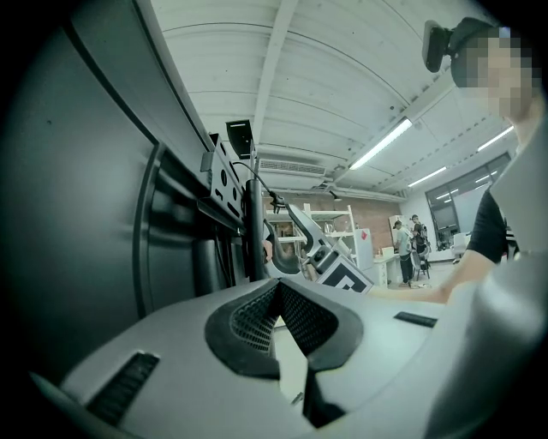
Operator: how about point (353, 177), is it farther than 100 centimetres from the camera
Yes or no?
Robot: yes
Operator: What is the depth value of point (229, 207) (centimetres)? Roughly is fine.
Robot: 24 centimetres from the camera.
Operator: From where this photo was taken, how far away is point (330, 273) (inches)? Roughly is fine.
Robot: Looks like 5 inches.
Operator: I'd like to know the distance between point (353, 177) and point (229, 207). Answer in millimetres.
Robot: Close to 3686 millimetres.
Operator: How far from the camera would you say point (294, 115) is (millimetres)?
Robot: The camera is 1448 millimetres from point (294, 115).
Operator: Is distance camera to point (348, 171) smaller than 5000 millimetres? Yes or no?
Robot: yes
